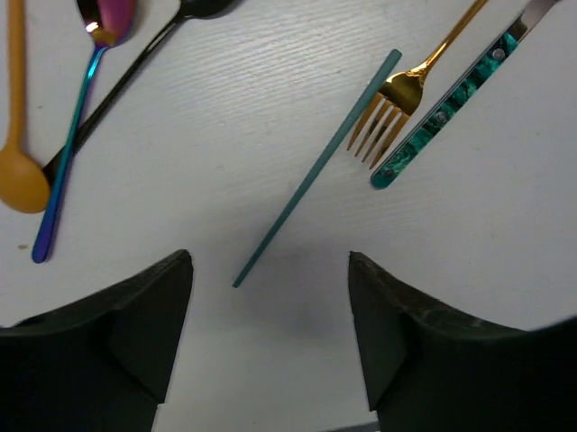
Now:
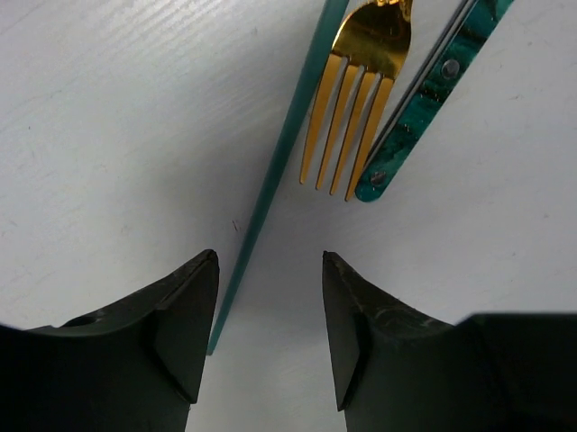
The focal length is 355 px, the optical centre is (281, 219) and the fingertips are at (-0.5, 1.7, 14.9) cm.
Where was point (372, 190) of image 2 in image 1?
[383, 180]
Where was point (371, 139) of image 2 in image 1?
[389, 145]
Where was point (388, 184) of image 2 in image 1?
[394, 178]
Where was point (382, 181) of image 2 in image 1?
[391, 175]
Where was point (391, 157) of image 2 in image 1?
[399, 161]
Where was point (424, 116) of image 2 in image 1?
[422, 140]
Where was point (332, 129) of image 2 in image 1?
[370, 129]
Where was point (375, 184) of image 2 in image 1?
[386, 177]
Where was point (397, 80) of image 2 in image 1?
[411, 116]
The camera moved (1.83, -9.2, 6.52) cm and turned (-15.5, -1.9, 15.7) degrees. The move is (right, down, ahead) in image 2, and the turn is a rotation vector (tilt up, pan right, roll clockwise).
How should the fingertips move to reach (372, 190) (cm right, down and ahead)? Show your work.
Match in image 1: (383, 180)
Lens distortion: small
Without the rotation = (383, 180) rotated by (15.5, 1.9, -15.7) degrees = (375, 46)
Shift in y = 46 - 190 = -144 px
Pixels from centre = 46 - 219 = -173 px
Depth = (focal length * move down - pixels from centre * move ahead) / shift = (355 * (-9.2) - (-173) * 6.52) / (-144) = (-3266 - (-1127.96)) / (-144) = -2138.04 / (-144) = 14.8 cm
Right of the camera = (x - centre x) * depth / focal length = (372 - 281) * 14.8 / 355 = 3.8 cm
Down from the camera = (y - centre y) * depth / focal length = (190 - 219) * 14.8 / 355 = -1.2 cm
Offset = (right, down, depth) - fingertips = (3.8, -1.2, 14.8) - (-0.5, 1.7, 14.9) = (4.3, -2.9, -0.1) cm
Between the fingers? no
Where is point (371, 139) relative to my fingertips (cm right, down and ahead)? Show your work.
Match in image 1: (389, 145)
Lens distortion: small
Without the rotation = (389, 145) rotated by (15.5, 1.9, -15.7) degrees = (374, 3)
Shift in y = 3 - 139 = -136 px
Pixels from centre = 3 - 219 = -216 px
Depth = (focal length * move down - pixels from centre * move ahead) / shift = (355 * (-9.2) - (-216) * 6.52) / (-136) = (-3266 - (-1408.32)) / (-136) = -1857.68 / (-136) = 13.7 cm
Right of the camera = (x - centre x) * depth / focal length = (371 - 281) * 13.7 / 355 = 3.5 cm
Down from the camera = (y - centre y) * depth / focal length = (139 - 219) * 13.7 / 355 = -3.1 cm
Offset = (right, down, depth) - fingertips = (3.5, -3.1, 13.7) - (-0.5, 1.7, 14.9) = (4.0, -4.8, -1.2) cm
Between the fingers? no
